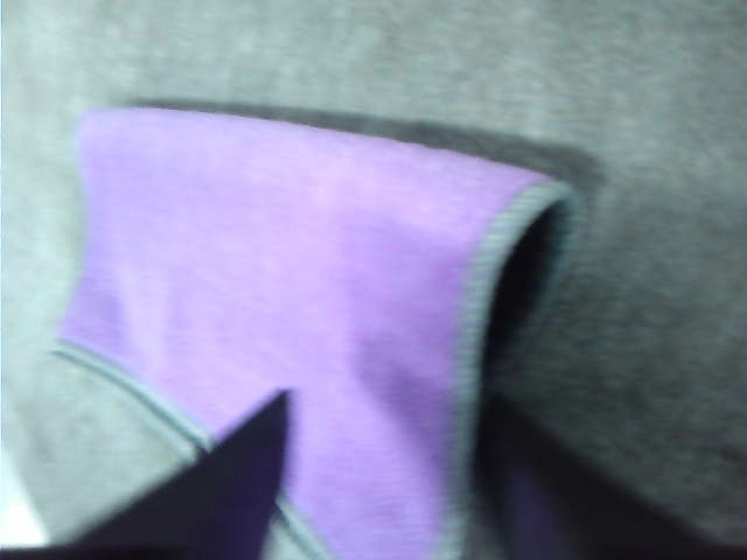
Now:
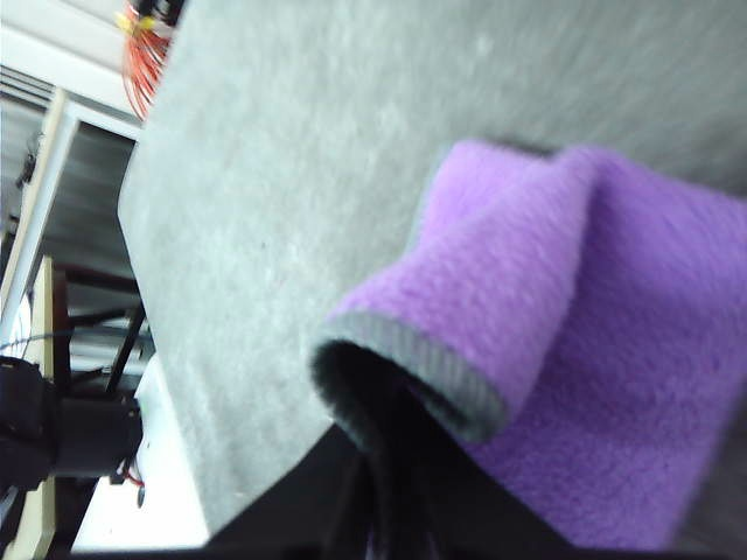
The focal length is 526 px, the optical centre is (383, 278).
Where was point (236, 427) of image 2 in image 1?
[33, 412]
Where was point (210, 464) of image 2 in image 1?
[25, 454]
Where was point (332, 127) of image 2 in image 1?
[37, 127]
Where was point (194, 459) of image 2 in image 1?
[14, 458]
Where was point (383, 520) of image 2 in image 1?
on the gripper
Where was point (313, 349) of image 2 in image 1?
moved
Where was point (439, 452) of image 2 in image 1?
on the gripper
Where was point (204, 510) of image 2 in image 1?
[30, 493]
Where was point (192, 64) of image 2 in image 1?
out of view
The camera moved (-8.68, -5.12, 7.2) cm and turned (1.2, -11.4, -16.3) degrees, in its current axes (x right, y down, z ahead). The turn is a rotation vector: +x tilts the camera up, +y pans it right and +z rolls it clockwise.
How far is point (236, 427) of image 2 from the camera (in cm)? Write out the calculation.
Same point in image 1: (33, 412)
Lens distortion: small
Corrected for the turn = (33, 412) rotated by (-1.2, 11.4, 16.3) degrees = (144, 329)
Parallax in y = 329 - 427 = -98 px
Pixels from centre = 329 - 278 = 51 px
Depth = (focal length * move down - pixels from centre * move ahead) / parallax = (526 * (-5.12) - 51 * 7.2) / (-98) = (-2693.12 - 367.2) / (-98) = -3060.32 / (-98) = 31.2 cm
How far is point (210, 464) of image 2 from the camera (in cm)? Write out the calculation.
Same point in image 1: (25, 454)
Lens distortion: small
Corrected for the turn = (25, 454) rotated by (-1.2, 11.4, 16.3) degrees = (128, 363)
Parallax in y = 363 - 464 = -101 px
Pixels from centre = 363 - 278 = 85 px
Depth = (focal length * move down - pixels from centre * move ahead) / parallax = (526 * (-5.12) - 85 * 7.2) / (-101) = (-2693.12 - 612) / (-101) = -3305.12 / (-101) = 32.7 cm
